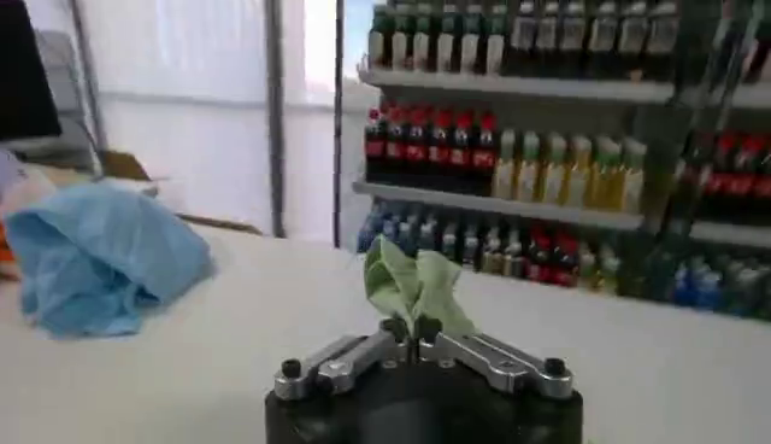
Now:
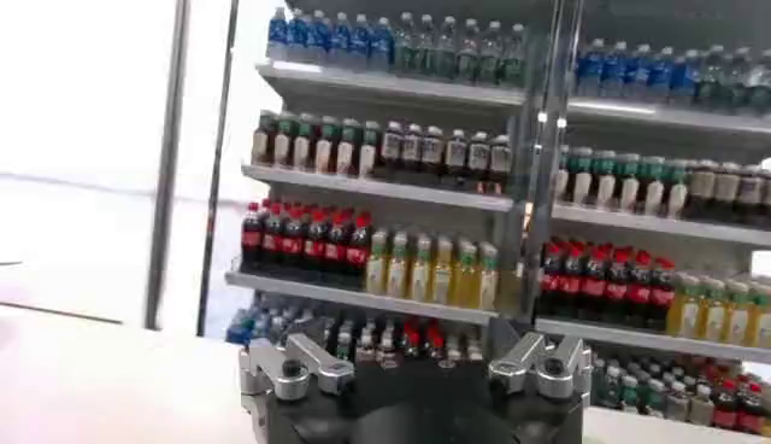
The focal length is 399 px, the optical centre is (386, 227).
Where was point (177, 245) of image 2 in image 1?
[294, 155]
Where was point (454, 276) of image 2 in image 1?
[592, 179]
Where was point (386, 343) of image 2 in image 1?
[515, 246]
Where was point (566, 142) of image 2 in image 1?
[757, 0]
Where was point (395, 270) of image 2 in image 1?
[526, 174]
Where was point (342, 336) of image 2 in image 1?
[469, 240]
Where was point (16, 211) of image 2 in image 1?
[156, 131]
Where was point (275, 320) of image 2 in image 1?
[402, 226]
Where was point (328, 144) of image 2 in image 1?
[450, 38]
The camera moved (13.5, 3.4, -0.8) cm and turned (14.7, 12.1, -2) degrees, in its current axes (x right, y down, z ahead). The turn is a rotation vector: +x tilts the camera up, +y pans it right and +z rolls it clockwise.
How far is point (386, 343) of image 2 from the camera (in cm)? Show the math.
Same point in image 1: (515, 246)
Lens distortion: small
Without the rotation = (515, 246) rotated by (-14.7, -12.1, 2) degrees = (428, 352)
Disparity in x = 428 - 386 = 42 px
Pixels from centre = 428 - 386 = 42 px
Depth = (focal length × move right - pixels from centre × move ahead) / disparity = (399 × 13.5 - 42 × (-0.8)) / 42 = (5386.5 - (-33.6)) / 42 = 5420.1 / 42 = 129.1 cm
